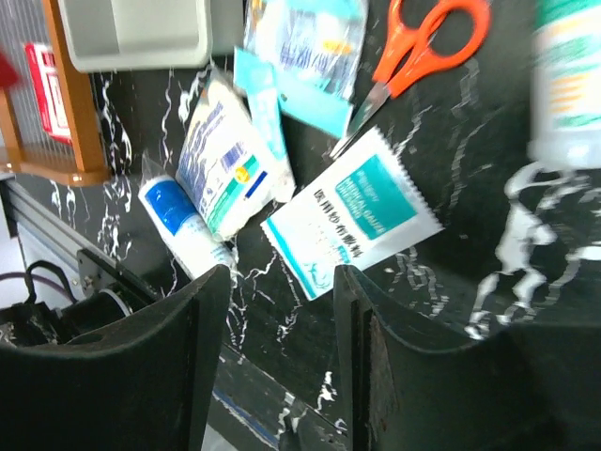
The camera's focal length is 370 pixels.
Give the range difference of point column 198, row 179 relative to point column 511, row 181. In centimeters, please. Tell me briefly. 9.7 cm more distance.
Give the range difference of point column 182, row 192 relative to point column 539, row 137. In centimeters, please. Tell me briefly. 15.2 cm more distance.
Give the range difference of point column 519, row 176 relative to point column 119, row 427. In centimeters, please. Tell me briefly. 8.9 cm more distance.
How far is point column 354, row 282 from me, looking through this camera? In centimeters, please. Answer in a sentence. Point column 354, row 282 sits about 11.8 cm away.
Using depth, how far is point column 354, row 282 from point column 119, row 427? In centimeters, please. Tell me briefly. 7.6 cm
